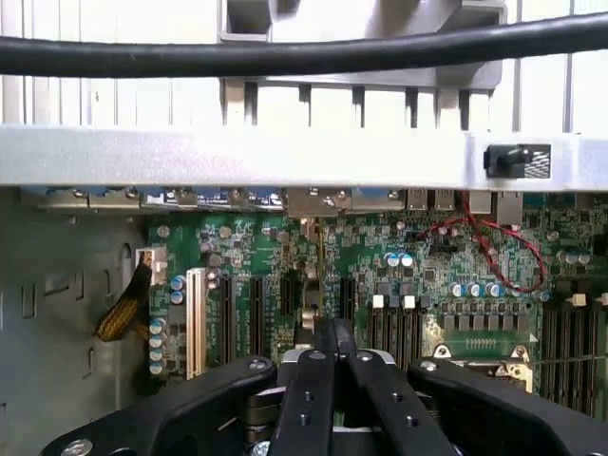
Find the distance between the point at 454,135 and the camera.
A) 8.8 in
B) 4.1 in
B)
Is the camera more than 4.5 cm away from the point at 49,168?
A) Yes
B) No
A)
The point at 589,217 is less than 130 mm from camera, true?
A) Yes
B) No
B)
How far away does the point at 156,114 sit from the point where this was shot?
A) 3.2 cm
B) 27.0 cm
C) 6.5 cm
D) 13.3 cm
B)
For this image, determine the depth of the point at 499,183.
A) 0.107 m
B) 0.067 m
A)
